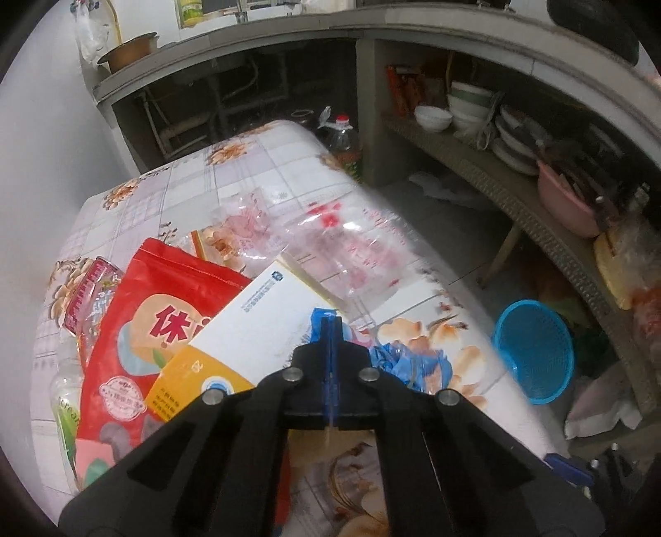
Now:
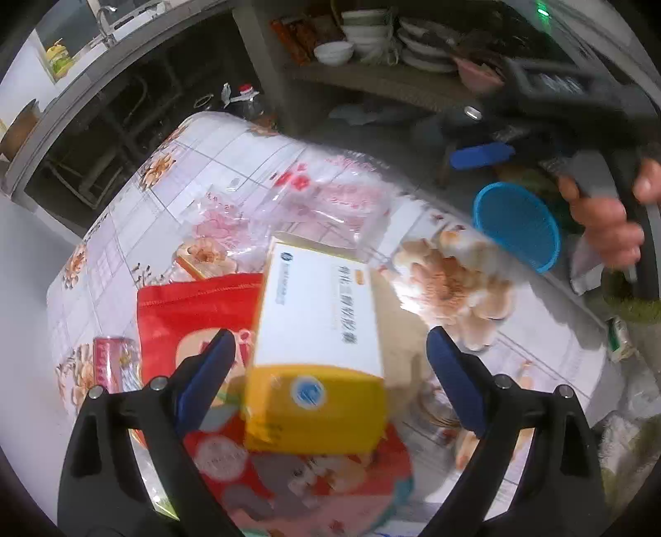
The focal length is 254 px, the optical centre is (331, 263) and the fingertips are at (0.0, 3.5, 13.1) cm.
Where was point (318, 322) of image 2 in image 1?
[267, 343]
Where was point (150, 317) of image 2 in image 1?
[142, 262]
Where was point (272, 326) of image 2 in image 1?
[225, 323]
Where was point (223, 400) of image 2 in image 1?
[154, 358]
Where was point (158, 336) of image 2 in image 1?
[138, 281]
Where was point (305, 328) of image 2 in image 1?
[251, 342]
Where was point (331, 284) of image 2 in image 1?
[301, 320]
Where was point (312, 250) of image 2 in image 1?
[305, 282]
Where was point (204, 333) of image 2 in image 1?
[174, 300]
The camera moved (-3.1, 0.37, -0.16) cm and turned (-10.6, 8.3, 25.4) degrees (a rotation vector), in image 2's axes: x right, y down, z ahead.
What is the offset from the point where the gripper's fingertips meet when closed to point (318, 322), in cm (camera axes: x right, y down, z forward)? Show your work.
Match in image 1: (267, 343)
Lens distortion: small
Corrected for the turn = (267, 343) rotated by (10.6, -8.3, -25.4) degrees = (262, 324)
Shift in x = 262 - 318 = -56 px
Pixels from centre = 262 - 331 = -69 px
Depth = (focal length * move right - pixels from centre * move ahead) / shift = (254 * (-3.1) - (-69) * (-0.16)) / (-56) = (-787.4 - 11.04) / (-56) = -798.44 / (-56) = 14.3 cm
Right of the camera = (x - centre x) * depth / focal length = (318 - 331) * 14.3 / 254 = -0.7 cm
Down from the camera = (y - centre y) * depth / focal length = (322 - 263) * 14.3 / 254 = 3.3 cm
From the fingertips = (right, down, depth) - fingertips = (-0.7, 3.3, 14.3) - (0.0, 3.5, 13.1) = (-0.7, -0.2, 1.2) cm
Between the fingers? maybe
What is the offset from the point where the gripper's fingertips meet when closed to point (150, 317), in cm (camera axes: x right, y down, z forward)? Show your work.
Match in image 1: (142, 262)
Lens distortion: too large to triangulate
Estimated depth ≈ 12.8 cm
Right of the camera ≈ -11.4 cm
Down from the camera ≈ 3.4 cm
From the fingertips = (right, down, depth) - fingertips = (-11.4, 3.4, 12.8) - (0.0, 3.5, 13.1) = (-11.4, -0.1, -0.3) cm
Between the fingers? no
